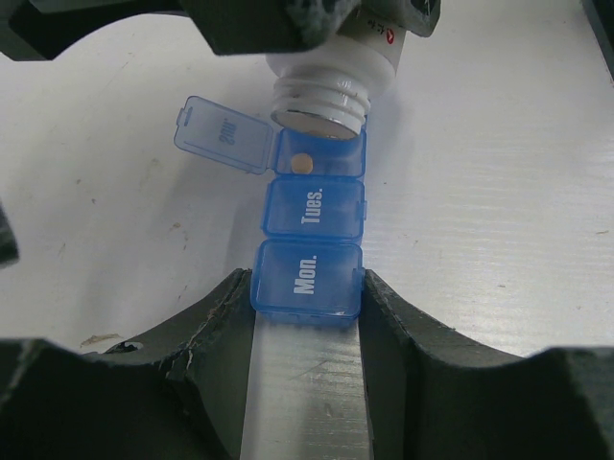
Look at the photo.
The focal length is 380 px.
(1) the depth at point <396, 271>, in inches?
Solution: 6.1 in
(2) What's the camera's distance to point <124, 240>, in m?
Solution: 0.173 m
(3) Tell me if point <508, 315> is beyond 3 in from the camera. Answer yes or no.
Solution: yes
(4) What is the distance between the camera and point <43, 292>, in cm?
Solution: 16.4 cm
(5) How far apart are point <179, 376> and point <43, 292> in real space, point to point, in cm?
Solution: 13.9 cm
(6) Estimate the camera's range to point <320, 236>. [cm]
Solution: 14.1 cm
